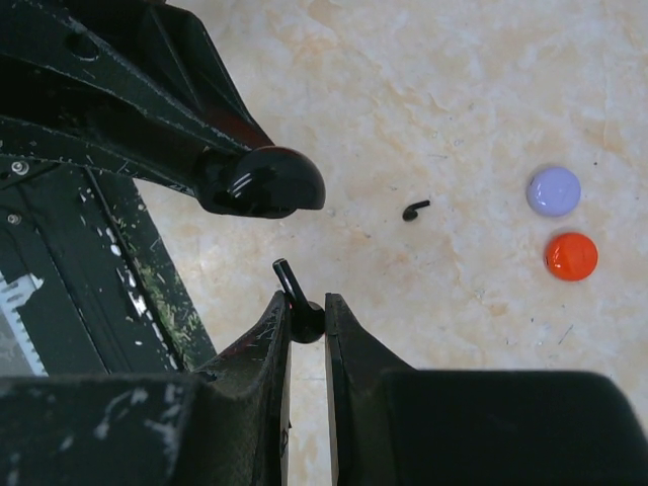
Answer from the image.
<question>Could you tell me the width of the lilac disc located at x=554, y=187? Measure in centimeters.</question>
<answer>Approximately 5.0 centimeters</answer>
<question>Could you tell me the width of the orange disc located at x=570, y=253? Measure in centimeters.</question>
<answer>Approximately 4.9 centimeters</answer>
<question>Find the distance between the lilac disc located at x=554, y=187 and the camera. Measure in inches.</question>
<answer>Approximately 15.1 inches</answer>
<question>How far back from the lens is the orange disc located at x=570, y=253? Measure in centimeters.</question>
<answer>Approximately 38.6 centimeters</answer>
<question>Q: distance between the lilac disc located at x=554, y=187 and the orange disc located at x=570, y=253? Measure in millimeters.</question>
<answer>Approximately 67 millimeters</answer>
